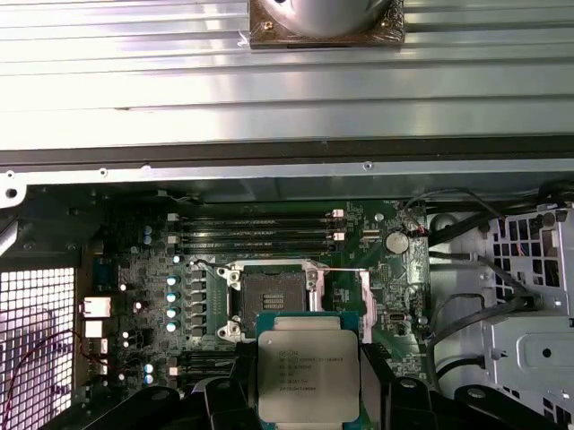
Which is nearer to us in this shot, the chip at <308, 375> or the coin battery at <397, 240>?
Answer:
chip
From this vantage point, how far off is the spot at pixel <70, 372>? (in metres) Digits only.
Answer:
0.283
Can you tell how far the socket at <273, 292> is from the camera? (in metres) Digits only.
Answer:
0.321
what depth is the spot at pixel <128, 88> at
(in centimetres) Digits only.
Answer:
37.2
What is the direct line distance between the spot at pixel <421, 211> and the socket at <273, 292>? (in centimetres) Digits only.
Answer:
15.4
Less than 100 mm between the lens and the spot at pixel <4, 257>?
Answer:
no
